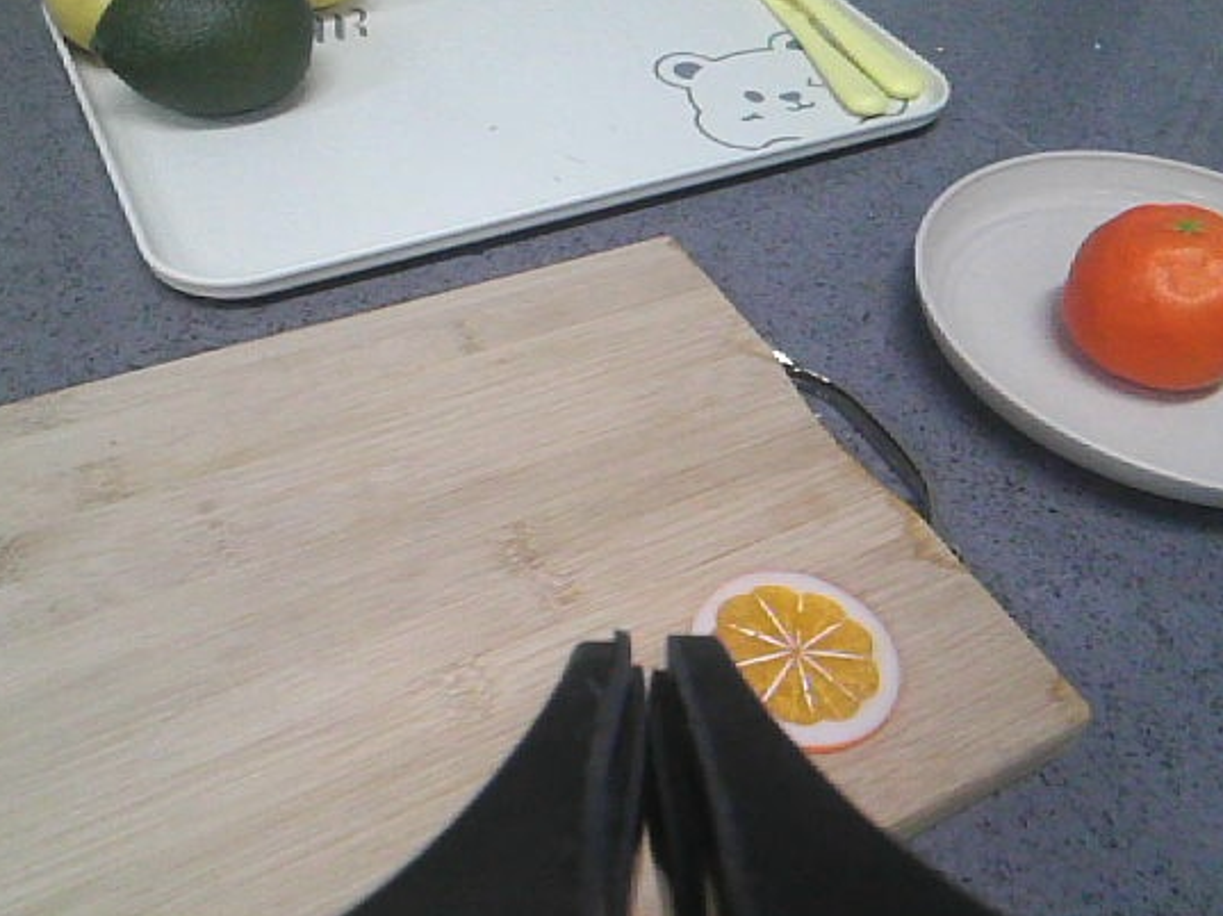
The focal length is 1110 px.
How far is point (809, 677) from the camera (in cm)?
30.0
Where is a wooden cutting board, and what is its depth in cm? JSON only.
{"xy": [251, 595], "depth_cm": 31.0}
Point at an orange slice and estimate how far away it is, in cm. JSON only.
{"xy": [814, 652], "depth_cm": 30.5}
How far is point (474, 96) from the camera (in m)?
0.526
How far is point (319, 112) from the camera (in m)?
0.505
